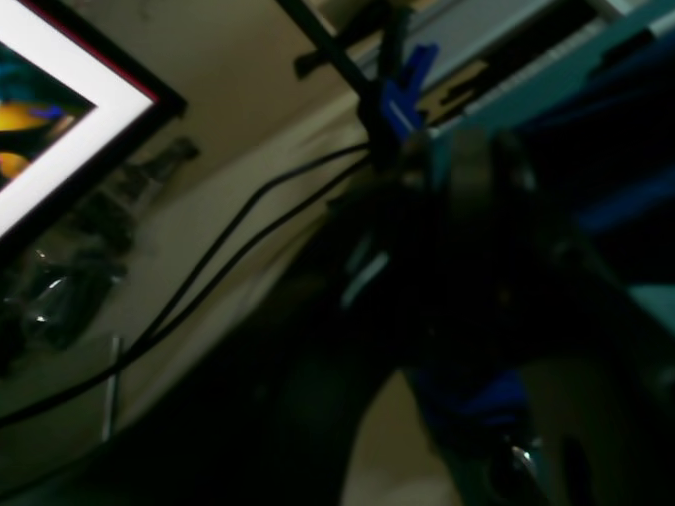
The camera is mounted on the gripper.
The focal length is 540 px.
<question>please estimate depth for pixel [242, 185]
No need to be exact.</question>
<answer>59 centimetres</answer>
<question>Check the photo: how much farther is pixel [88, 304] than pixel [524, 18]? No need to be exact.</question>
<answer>14 centimetres</answer>
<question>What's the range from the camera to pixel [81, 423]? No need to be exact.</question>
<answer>56 centimetres</answer>
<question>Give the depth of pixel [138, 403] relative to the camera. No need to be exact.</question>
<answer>54 centimetres</answer>
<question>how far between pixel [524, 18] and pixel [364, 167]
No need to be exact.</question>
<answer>20 centimetres</answer>
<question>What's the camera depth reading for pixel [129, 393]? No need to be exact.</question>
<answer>55 centimetres</answer>
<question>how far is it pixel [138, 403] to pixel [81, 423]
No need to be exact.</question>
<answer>6 centimetres</answer>
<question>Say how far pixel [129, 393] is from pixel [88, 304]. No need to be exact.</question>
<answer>11 centimetres</answer>
